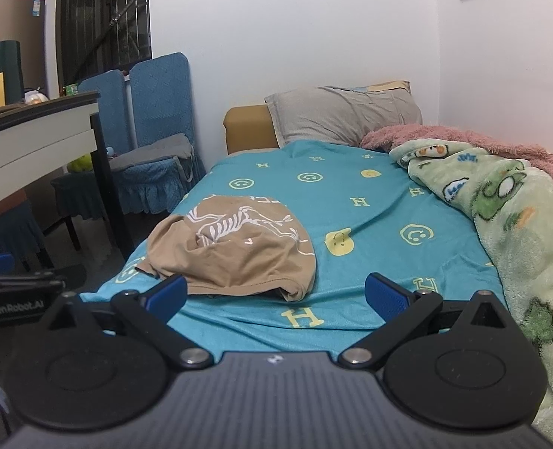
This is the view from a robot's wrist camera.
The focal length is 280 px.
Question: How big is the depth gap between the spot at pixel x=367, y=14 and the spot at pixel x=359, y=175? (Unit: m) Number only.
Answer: 0.194

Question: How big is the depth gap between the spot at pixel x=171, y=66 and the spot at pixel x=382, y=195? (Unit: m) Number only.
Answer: 0.517

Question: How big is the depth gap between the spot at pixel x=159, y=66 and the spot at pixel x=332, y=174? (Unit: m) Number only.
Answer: 0.365

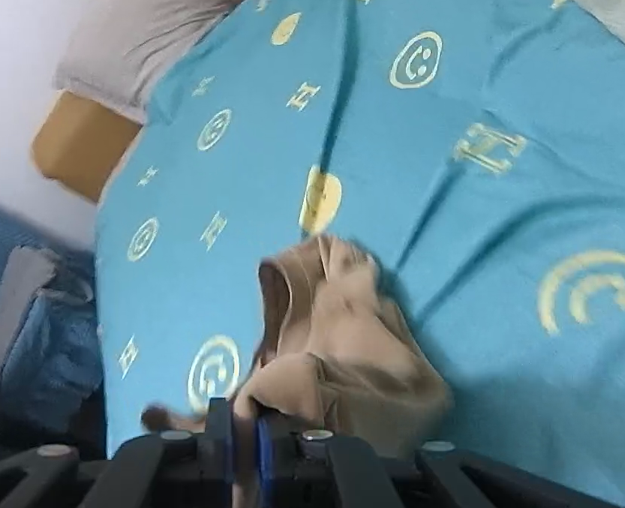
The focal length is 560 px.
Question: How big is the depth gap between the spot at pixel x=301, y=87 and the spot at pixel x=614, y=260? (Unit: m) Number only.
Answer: 0.394

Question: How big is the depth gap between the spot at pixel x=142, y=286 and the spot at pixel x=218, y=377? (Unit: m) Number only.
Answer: 0.239

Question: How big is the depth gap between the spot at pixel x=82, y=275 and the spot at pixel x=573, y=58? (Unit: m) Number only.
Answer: 0.880

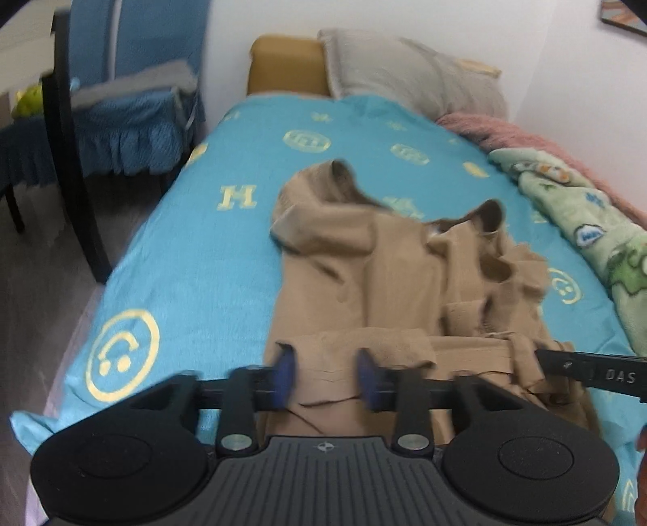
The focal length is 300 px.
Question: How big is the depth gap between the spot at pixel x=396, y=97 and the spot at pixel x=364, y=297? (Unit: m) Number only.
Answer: 0.502

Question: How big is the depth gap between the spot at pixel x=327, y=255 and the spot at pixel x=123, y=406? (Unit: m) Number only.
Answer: 0.165

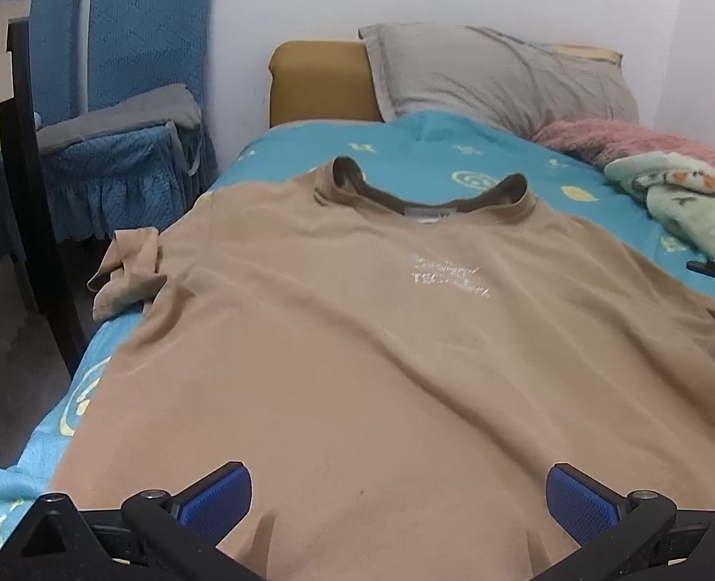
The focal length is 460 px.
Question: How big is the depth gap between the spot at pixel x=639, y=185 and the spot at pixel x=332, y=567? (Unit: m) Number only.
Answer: 0.505

